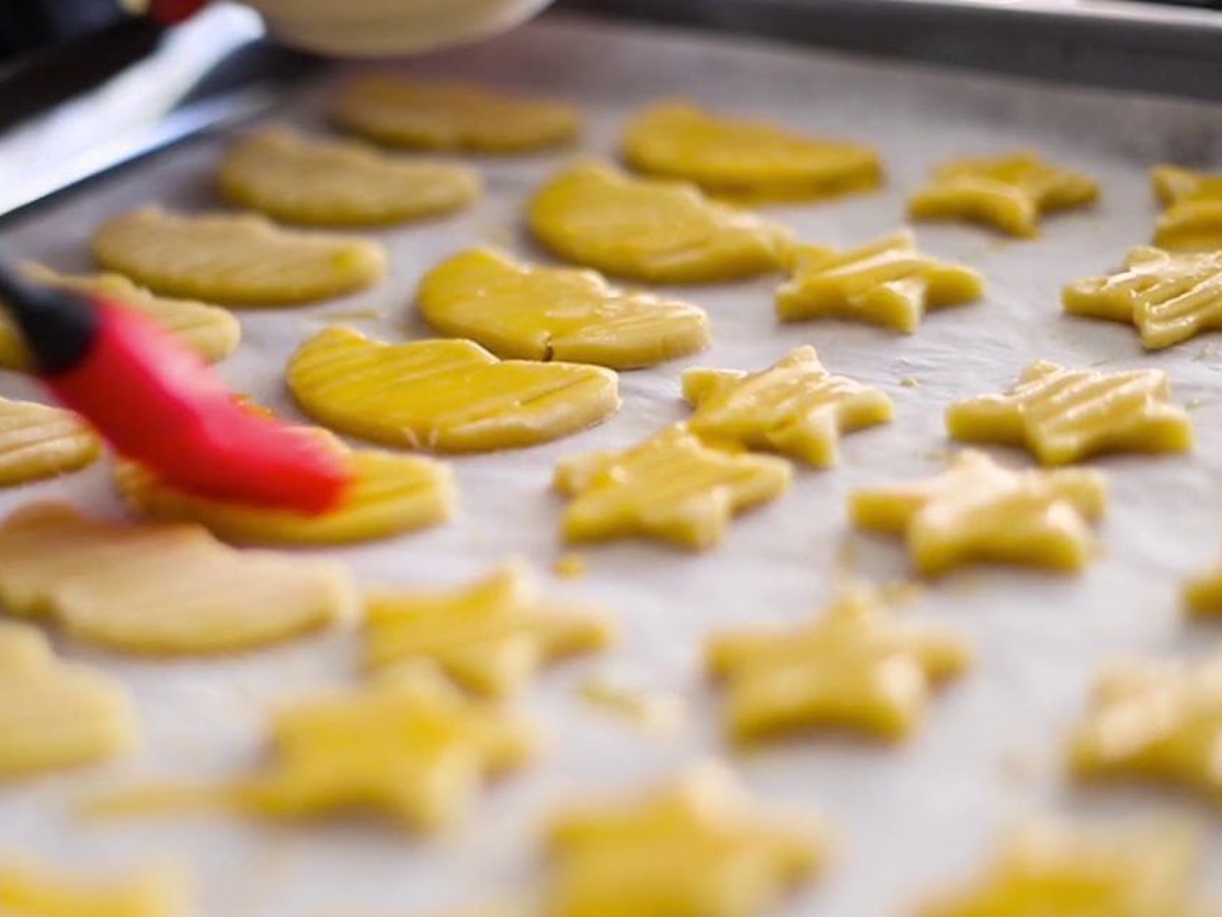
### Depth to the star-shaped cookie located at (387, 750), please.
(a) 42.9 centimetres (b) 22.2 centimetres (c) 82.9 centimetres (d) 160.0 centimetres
(a)

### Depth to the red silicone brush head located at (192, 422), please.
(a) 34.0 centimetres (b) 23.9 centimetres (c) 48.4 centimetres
(c)

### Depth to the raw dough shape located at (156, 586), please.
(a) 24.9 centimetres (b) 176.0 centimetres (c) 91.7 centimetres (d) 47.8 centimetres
(d)

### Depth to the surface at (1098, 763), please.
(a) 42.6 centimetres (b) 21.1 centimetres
(a)

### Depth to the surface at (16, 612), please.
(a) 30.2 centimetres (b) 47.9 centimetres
(b)

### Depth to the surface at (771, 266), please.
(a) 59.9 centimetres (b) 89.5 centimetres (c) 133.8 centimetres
(a)

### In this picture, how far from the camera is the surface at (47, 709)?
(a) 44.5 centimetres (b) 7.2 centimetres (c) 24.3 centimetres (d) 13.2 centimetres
(a)

